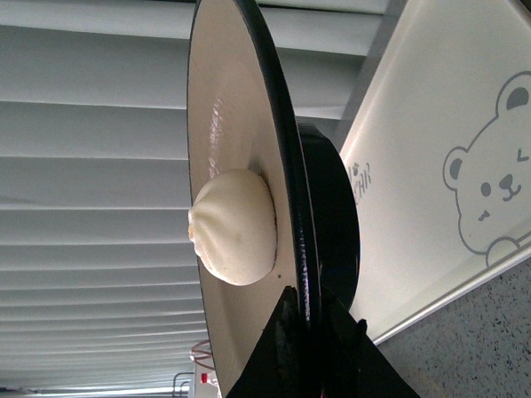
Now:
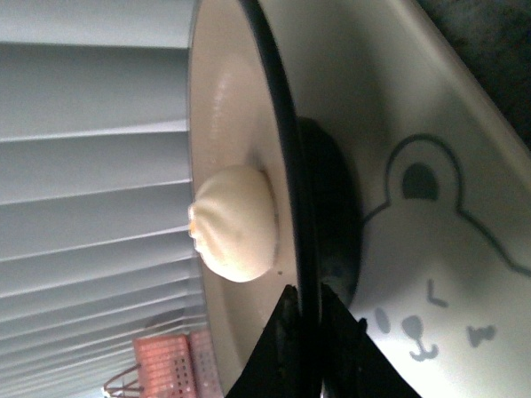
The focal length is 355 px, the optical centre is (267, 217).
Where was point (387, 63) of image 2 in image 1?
[505, 41]
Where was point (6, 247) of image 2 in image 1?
[165, 199]
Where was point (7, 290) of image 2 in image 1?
[149, 239]
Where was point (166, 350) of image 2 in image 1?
hidden
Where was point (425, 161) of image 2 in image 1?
[522, 86]
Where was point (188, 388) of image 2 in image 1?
hidden
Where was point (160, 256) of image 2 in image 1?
hidden
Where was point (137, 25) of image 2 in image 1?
[317, 35]
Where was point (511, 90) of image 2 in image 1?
out of view
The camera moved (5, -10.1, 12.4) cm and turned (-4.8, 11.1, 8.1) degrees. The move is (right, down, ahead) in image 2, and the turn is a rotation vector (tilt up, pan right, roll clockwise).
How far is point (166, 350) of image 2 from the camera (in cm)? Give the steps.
In image 1: hidden, so can't triangulate
Estimated depth: about 112.9 cm
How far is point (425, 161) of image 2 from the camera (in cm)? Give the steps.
In image 1: (522, 86)
Lens distortion: small
Without the rotation = (522, 86) rotated by (4.8, -11.1, -8.1) degrees = (416, 39)
Disparity in y = 39 - 161 = -122 px
Pixels from centre = 39 - 217 = -178 px
Depth = (focal length * move down - pixels from centre * move ahead) / disparity = (355 * (-10.1) - (-178) * 12.4) / (-122) = (-3585.5 - (-2207.2)) / (-122) = -1378.3 / (-122) = 11.3 cm
